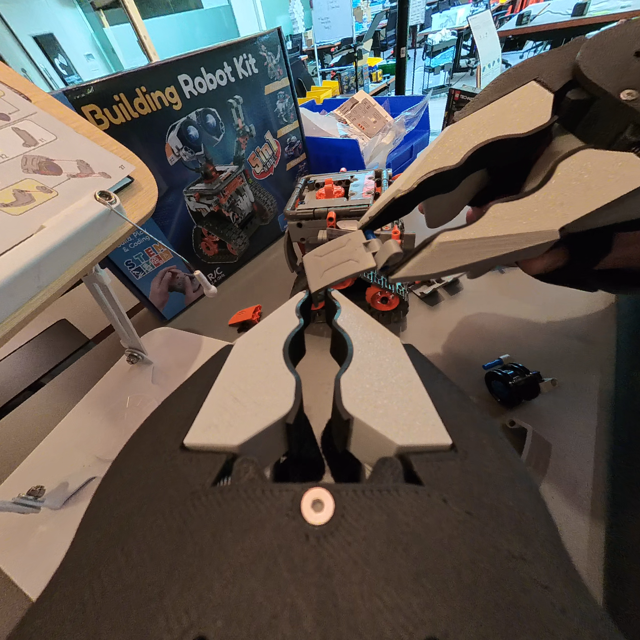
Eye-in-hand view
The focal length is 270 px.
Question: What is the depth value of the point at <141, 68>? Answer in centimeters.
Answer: In this image, the depth of the point at <141, 68> is roughly 24.7 centimeters.

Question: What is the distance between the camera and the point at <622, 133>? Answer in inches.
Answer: From the viewpoint of this photo, the point at <622, 133> is 4.4 inches away.

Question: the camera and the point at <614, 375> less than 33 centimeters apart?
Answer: Yes.

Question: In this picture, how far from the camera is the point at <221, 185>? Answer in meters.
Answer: The estimated depth of the point at <221, 185> from the camera is 0.338 meters.

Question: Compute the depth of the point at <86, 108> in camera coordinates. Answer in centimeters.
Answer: Measured from the camera, the point at <86, 108> is 23.0 centimeters away.

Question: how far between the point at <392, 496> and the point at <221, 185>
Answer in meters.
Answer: The real-world distance between the point at <392, 496> and the point at <221, 185> is approximately 0.377 meters.

